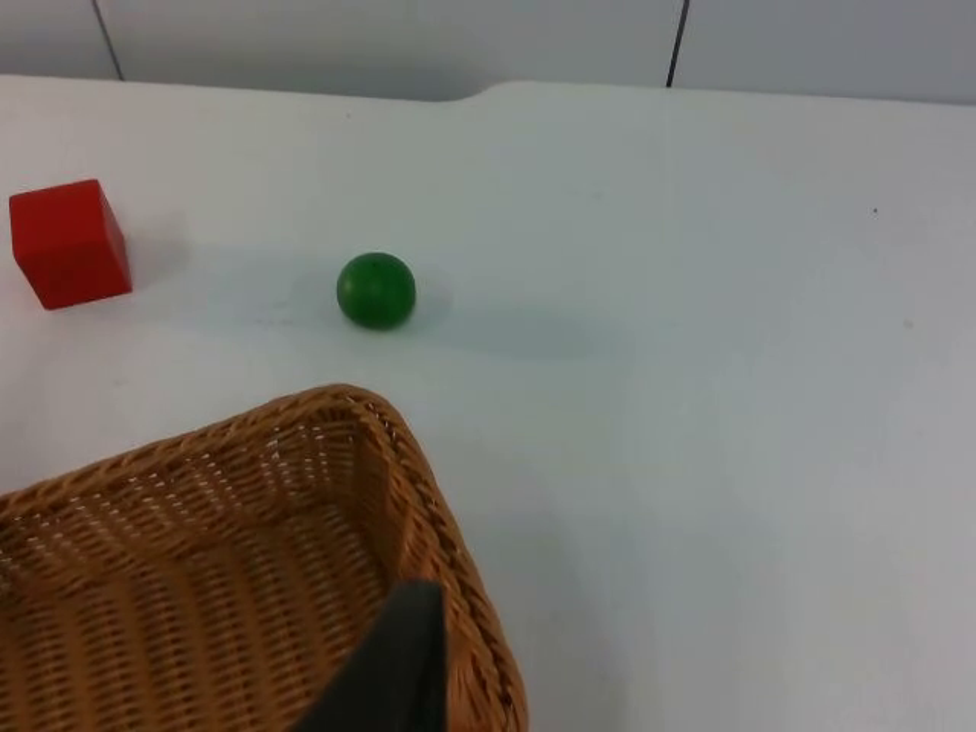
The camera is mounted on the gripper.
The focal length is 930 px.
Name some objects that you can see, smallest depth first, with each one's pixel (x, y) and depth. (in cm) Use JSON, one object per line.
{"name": "brown wicker basket", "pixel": [218, 577], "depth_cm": 44.0}
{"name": "red cube", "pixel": [67, 241], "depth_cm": 51.0}
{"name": "green ball", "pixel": [374, 290], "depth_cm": 51.5}

